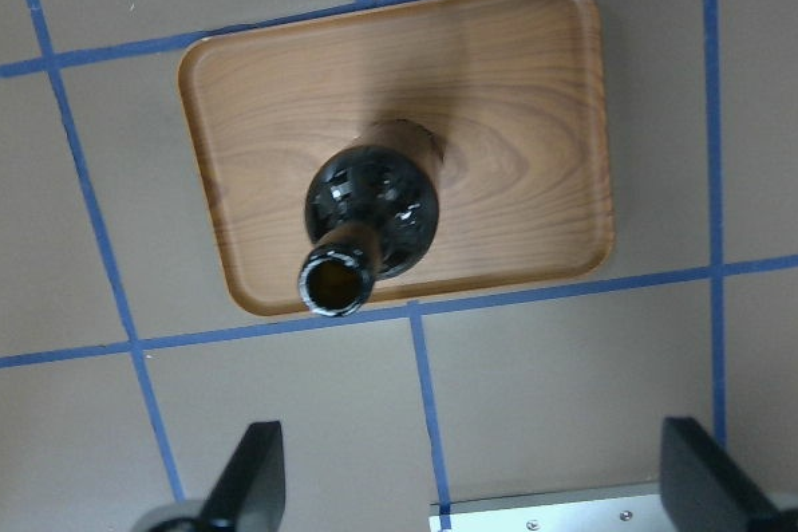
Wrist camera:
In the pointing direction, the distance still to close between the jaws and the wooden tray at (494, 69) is 31.2 cm.
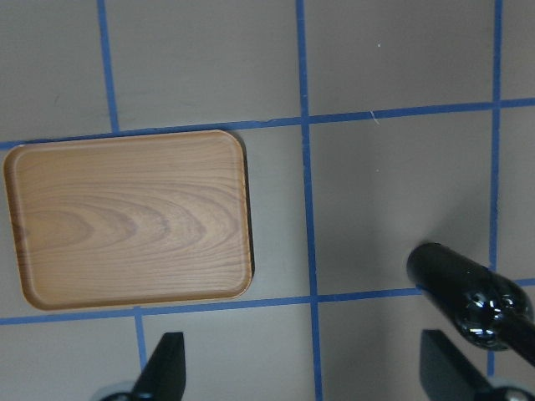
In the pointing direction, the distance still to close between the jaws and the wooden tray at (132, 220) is 35.4 cm.
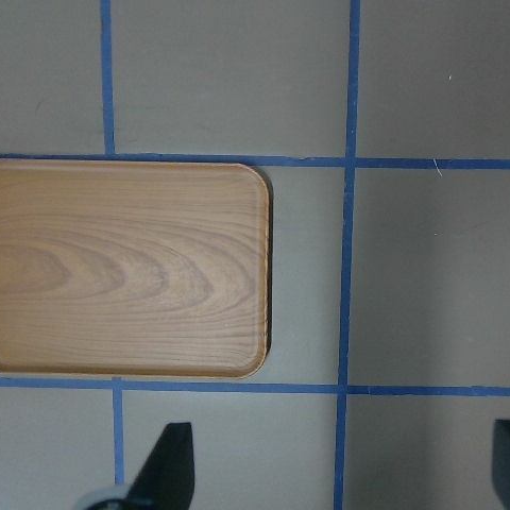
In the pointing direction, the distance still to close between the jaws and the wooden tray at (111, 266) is 35.5 cm.
